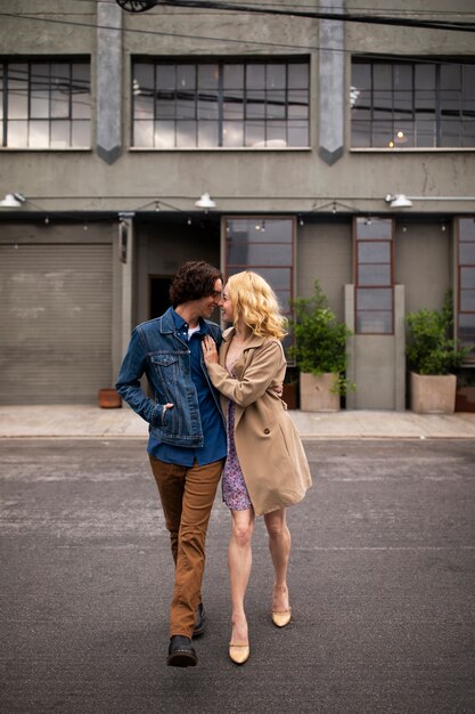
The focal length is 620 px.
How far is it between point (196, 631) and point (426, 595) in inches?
64.8

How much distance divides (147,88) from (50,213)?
3.86 metres

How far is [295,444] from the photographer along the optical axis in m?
3.73

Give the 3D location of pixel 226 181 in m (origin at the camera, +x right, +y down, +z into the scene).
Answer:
(-0.27, -4.18, 14.75)

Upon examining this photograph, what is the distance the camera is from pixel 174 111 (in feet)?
49.5

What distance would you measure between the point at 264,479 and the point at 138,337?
1083 mm

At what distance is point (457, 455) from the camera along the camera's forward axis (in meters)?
9.30

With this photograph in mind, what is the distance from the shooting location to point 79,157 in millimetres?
14742

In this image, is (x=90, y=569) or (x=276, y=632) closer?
(x=276, y=632)

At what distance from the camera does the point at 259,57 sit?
1475 cm

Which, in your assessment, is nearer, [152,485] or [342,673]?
[342,673]

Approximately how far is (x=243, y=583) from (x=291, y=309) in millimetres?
11591

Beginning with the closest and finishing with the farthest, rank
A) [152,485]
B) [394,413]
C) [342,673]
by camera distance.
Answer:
[342,673] < [152,485] < [394,413]

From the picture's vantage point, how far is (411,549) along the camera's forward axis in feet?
16.9

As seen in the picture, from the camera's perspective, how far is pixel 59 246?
15281 millimetres

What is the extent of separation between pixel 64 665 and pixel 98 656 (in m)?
0.19

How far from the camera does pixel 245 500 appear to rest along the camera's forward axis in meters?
3.54

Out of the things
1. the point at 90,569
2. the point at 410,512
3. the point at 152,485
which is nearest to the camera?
the point at 90,569

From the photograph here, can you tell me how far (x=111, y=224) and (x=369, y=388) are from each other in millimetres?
7438

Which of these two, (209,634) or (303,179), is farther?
(303,179)

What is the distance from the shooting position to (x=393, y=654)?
3.45 metres

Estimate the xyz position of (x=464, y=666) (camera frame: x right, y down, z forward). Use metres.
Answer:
(1.22, 1.66, 3.31)

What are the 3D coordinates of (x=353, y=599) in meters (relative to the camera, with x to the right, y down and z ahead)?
(0.79, 1.64, 4.18)
